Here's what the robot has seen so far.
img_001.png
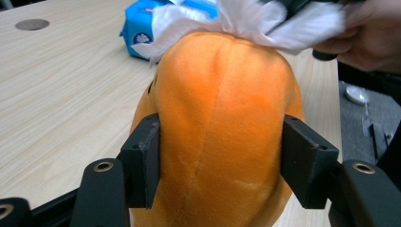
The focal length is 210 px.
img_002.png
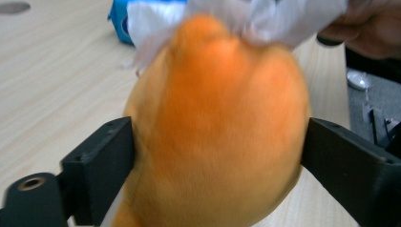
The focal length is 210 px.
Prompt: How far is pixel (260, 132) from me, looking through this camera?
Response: 7.6 cm

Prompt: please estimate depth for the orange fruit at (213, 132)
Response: 7.3 cm

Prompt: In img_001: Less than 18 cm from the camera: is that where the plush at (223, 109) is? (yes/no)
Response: yes

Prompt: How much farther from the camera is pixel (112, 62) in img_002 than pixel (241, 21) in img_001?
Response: 17.0 cm

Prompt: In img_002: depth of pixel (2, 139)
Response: 18.0 cm

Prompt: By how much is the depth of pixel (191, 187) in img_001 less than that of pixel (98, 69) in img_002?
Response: 17.5 cm

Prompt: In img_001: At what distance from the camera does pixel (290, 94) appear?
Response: 9.6 cm

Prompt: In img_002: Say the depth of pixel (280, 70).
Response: 8.0 cm

